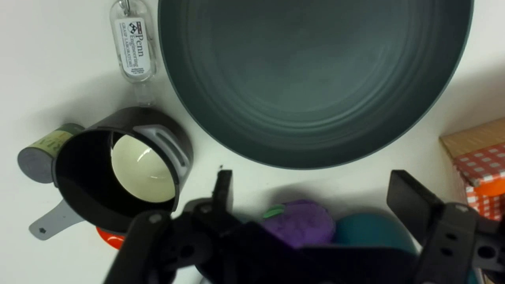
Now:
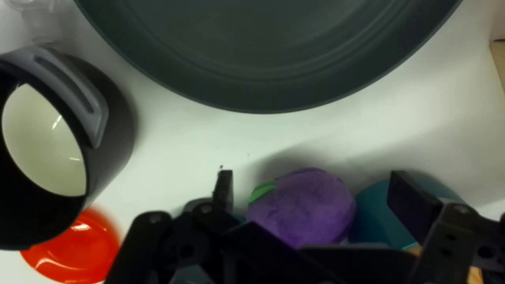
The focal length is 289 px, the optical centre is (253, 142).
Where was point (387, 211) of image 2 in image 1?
[355, 236]
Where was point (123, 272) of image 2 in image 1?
on the gripper
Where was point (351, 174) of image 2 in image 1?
[336, 205]
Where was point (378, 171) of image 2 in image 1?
[355, 205]
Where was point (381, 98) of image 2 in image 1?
[362, 161]
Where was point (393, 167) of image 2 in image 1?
[366, 204]
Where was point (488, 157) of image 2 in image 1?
hidden
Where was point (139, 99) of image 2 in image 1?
[198, 140]
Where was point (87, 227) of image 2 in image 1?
hidden
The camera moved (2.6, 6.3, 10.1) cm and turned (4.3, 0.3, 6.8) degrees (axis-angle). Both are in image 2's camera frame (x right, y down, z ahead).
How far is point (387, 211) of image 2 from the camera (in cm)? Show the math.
In image 1: (355, 236)
Lens distortion: small
Corrected for the turn = (355, 236) rotated by (-4.3, -0.3, -6.8) degrees = (368, 247)
Parallax in y = 247 - 211 = 36 px
Pixels from centre = 247 - 142 = 105 px
Depth = (focal length * move down - pixels from centre * move ahead) / parallax = (289 * 6.3 - 105 * 10.1) / 36 = (1820.7 - 1060.5) / 36 = 760.2 / 36 = 21.1 cm
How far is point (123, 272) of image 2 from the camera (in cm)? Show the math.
In image 1: it moves with the camera, so can't triangulate
Depth by eye ~ 8.3 cm
